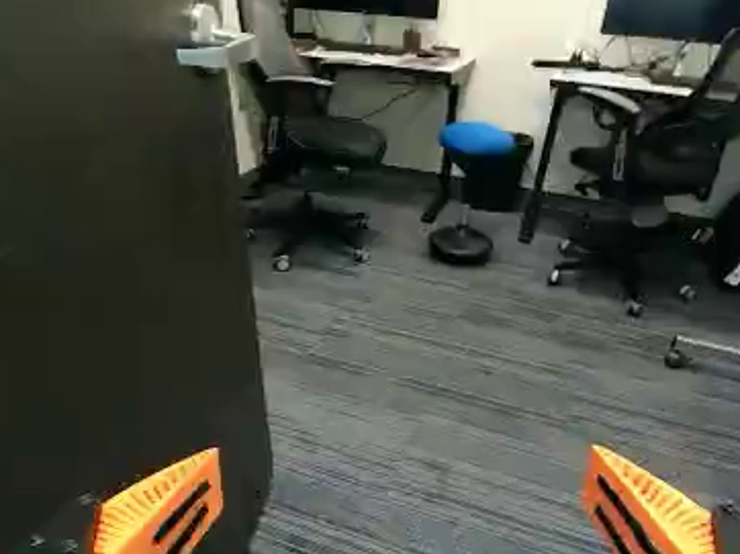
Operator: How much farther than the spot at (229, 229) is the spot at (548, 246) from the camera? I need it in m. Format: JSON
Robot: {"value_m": 1.80}
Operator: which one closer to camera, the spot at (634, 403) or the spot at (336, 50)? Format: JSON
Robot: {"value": "spot at (634, 403)"}
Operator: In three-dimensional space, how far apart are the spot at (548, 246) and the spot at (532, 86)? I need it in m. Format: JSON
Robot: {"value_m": 0.92}
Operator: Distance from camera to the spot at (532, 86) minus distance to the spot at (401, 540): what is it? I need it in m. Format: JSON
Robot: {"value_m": 1.76}
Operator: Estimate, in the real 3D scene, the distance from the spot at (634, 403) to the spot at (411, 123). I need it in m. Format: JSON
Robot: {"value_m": 2.21}
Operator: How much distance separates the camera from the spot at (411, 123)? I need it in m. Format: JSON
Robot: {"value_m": 3.18}
